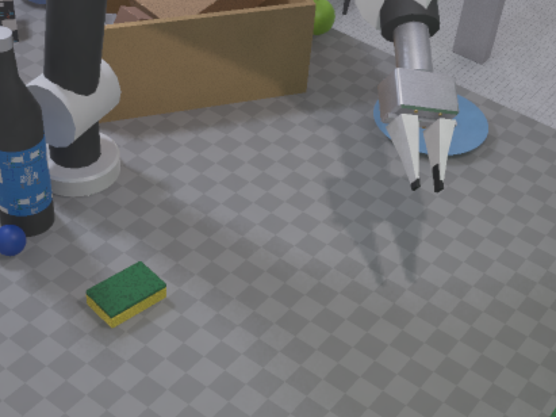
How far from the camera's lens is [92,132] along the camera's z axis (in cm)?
132.7

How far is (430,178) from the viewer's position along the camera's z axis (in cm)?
145.1

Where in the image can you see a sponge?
(126,294)

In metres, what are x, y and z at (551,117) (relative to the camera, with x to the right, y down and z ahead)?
(0.839, -0.280, 2.806)

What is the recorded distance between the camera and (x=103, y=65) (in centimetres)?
130.8

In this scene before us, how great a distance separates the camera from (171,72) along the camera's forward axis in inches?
58.18

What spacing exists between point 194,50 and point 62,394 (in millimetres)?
617

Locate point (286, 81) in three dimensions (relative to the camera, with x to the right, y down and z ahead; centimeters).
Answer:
(1.4, -21.6, 157.3)

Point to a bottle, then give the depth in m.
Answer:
[15,142], 1.177 m

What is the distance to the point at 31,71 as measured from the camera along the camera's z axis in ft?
5.211

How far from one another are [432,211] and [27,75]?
28.57 inches

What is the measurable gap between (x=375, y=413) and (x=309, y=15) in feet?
2.274

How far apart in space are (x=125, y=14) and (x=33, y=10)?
353 mm

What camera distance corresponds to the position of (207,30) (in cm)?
145.1

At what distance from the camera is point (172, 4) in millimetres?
1502

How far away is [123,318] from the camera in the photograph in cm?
117.5
